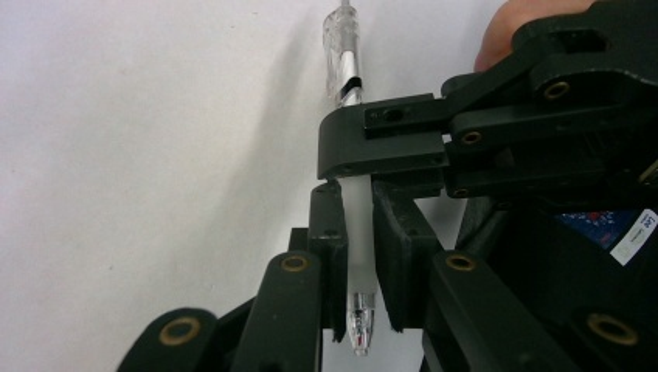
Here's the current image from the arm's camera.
(1) Of the two, pixel [281, 110] and pixel [429, 30], which is closest to the camera?
1. pixel [281, 110] 2. pixel [429, 30]
Solution: 1
(2) Depth to the pen at [357, 256], please.
1. 73.6cm 2. 17.9cm 3. 36.3cm 4. 8.8cm
Solution: 4
(3) Out of pixel [354, 307] and pixel [48, 180], which is closer in?
1. pixel [48, 180] 2. pixel [354, 307]
Solution: 2
(4) From where the camera stands, is pixel [616, 185] or pixel [505, 227] closer?
1. pixel [505, 227] 2. pixel [616, 185]
Solution: 2
(5) How far from the camera would you say pixel [78, 234] is?
1. 22.0cm 2. 14.0cm
Solution: 2
(6) how far is it the pen at [357, 256] to pixel [354, 307]
Solution: 1.3cm
